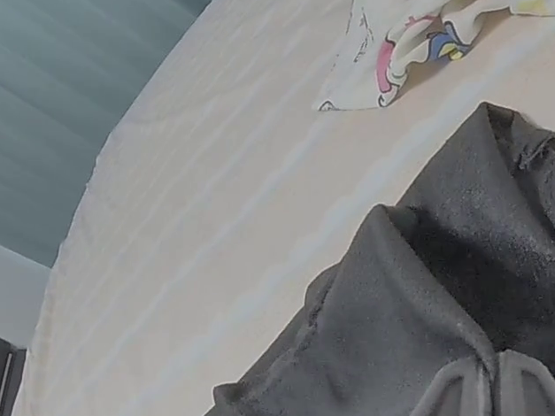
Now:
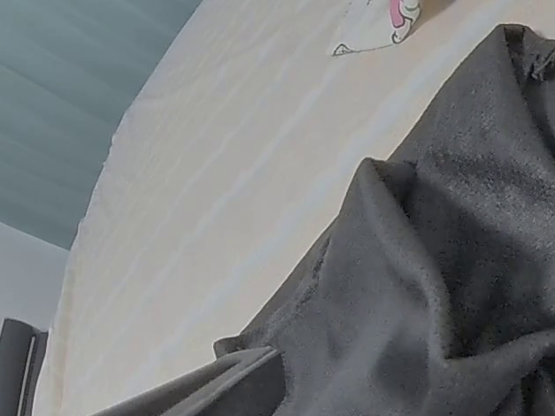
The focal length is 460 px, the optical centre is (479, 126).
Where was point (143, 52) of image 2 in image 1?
[131, 72]
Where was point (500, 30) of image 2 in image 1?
[487, 110]
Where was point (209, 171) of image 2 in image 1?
[192, 214]
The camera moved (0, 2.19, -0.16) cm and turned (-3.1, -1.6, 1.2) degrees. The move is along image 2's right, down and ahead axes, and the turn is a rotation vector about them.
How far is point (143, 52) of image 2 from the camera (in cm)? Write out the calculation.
Same point in image 1: (131, 72)
Lens distortion: too large to triangulate
Depth ≈ 142.0 cm
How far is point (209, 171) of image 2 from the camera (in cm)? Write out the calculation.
Same point in image 1: (192, 214)
Lens distortion: too large to triangulate
Depth ≈ 36.2 cm
